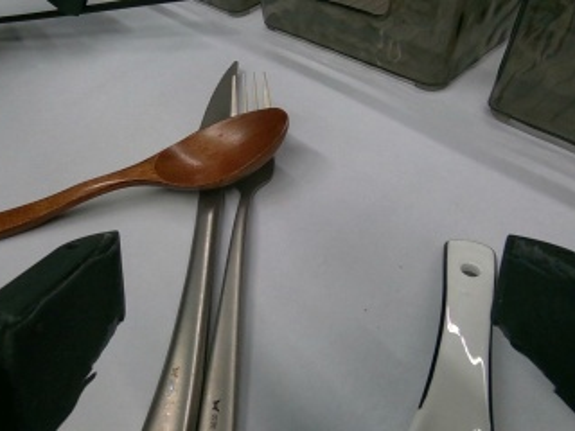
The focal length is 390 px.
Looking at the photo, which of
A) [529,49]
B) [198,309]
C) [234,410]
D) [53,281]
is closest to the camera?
[53,281]

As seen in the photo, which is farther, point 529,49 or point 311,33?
point 311,33

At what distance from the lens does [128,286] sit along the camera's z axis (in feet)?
0.511

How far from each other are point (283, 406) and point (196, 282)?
0.055 metres

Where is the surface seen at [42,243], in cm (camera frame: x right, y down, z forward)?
(-11.5, 1.3, 17.7)

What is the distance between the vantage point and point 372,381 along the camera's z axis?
4.86 inches

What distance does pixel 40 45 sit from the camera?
325 millimetres

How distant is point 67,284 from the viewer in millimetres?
63

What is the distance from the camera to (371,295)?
142mm

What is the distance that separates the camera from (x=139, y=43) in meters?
0.301

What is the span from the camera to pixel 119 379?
13.2 cm

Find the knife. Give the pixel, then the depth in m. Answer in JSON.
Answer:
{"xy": [196, 297], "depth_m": 0.145}

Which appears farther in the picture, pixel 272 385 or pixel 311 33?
pixel 311 33

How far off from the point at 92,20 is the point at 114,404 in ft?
1.138

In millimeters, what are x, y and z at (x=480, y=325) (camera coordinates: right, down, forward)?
(57, 33, 118)

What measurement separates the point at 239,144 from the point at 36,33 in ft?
0.990

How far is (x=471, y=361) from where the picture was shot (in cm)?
11.2

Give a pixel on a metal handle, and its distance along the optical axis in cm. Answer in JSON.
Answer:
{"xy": [464, 343], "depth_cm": 11.5}

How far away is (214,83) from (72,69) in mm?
127
